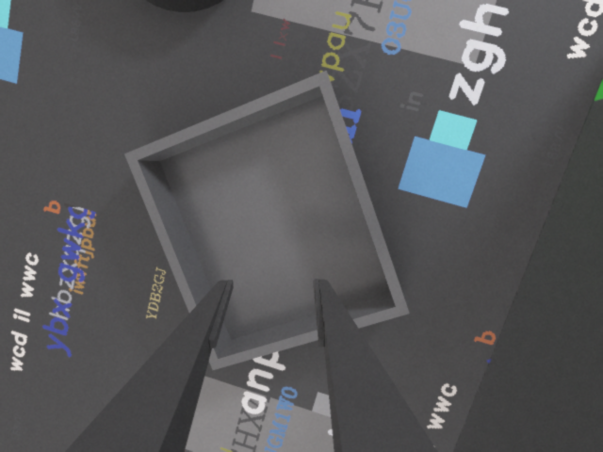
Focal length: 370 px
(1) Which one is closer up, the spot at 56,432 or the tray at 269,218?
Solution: The tray at 269,218
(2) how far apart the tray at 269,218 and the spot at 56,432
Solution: 0.280 meters
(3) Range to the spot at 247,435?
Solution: 0.308 meters
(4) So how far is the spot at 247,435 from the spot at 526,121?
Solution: 0.320 meters
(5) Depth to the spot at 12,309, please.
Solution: 0.317 meters
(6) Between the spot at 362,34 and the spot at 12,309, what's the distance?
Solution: 0.360 meters
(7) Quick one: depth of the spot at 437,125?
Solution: 0.254 meters
